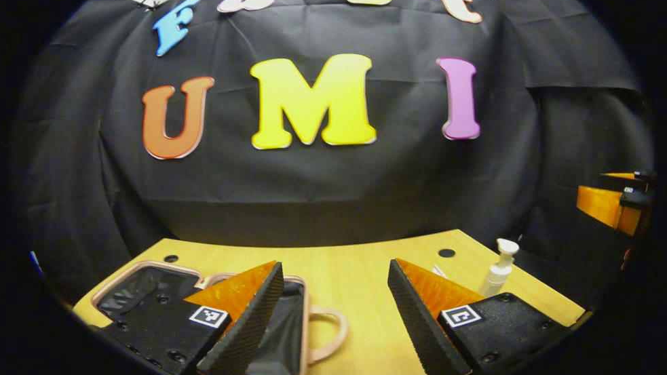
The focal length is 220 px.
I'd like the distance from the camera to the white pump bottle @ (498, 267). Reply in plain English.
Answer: Looking through the camera, the white pump bottle @ (498, 267) is about 9.8 inches away.
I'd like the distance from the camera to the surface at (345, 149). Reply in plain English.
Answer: Looking through the camera, the surface at (345, 149) is about 21.5 inches away.
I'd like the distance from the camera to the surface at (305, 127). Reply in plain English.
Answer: Looking through the camera, the surface at (305, 127) is about 20.8 inches away.
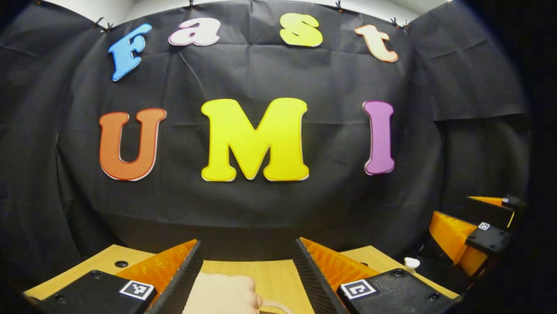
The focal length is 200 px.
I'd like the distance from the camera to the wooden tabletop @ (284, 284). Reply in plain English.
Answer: Looking through the camera, the wooden tabletop @ (284, 284) is about 17.0 inches away.
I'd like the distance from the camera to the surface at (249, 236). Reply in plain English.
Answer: Looking through the camera, the surface at (249, 236) is about 21.7 inches away.
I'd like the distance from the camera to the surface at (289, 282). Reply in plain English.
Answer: Looking through the camera, the surface at (289, 282) is about 17.5 inches away.
